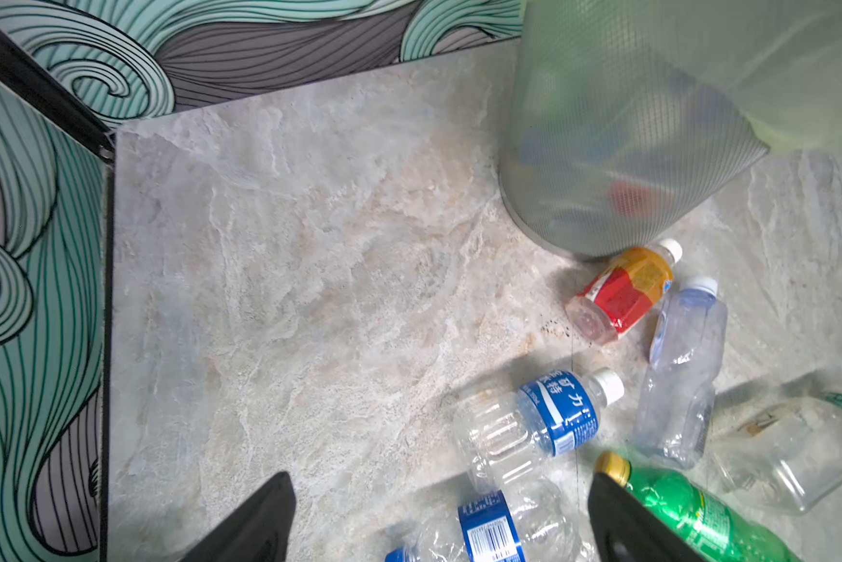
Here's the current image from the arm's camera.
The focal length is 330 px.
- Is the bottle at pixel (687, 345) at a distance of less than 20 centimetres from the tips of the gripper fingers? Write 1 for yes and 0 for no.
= 0
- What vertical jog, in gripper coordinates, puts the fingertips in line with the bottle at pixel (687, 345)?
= down: 10.1 centimetres
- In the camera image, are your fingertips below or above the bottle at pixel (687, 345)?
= below
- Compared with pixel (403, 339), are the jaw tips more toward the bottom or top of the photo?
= bottom
